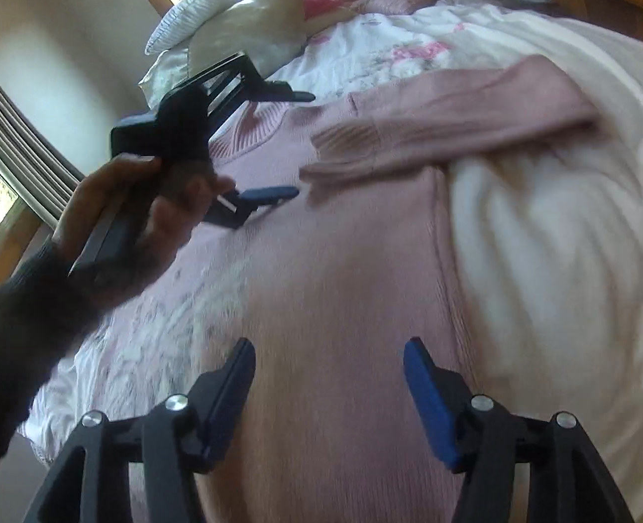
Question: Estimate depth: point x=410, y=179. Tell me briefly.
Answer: The distance from the camera to point x=410, y=179 is 9 inches.

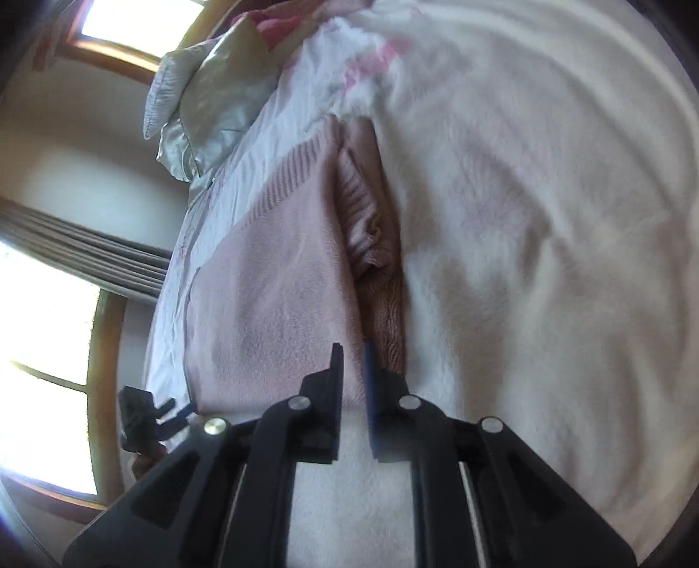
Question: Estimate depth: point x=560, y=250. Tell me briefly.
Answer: The distance from the camera to point x=560, y=250 is 4 inches.

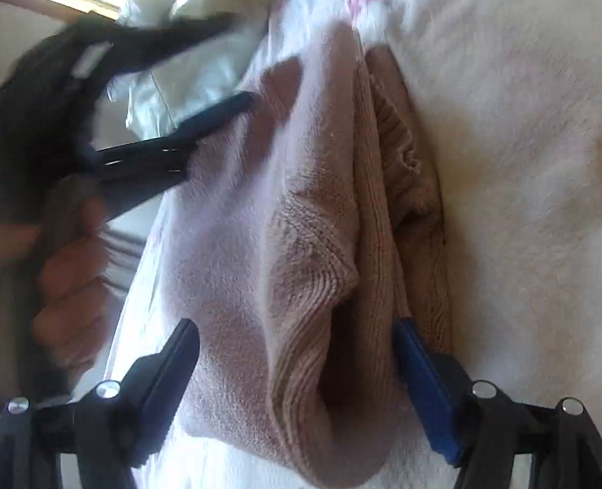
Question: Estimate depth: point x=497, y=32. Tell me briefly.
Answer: The distance from the camera to point x=497, y=32 is 5 inches.

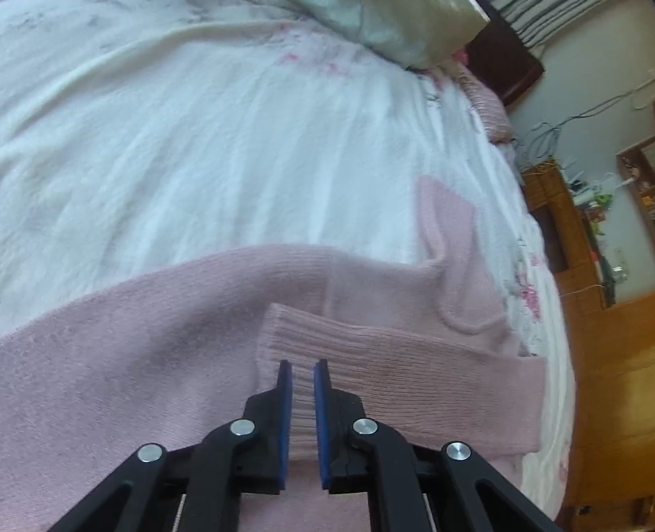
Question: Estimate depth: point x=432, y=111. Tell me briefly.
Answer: The distance from the camera to point x=432, y=111 is 20 inches.

